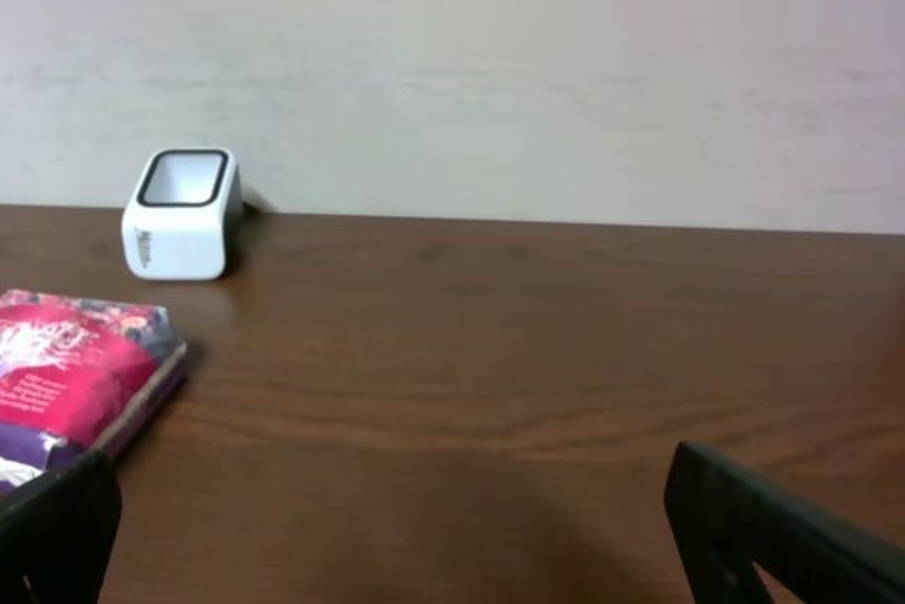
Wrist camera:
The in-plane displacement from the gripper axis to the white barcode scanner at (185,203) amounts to 173 millimetres to the left and 47 millimetres down.
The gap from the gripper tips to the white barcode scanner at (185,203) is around 423 millimetres.
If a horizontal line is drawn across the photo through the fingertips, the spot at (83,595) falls below it.
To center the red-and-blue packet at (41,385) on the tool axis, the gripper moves 175 millimetres to the left and 82 millimetres down.
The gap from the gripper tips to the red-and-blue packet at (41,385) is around 251 millimetres.
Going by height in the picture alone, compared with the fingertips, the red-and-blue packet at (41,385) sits higher.
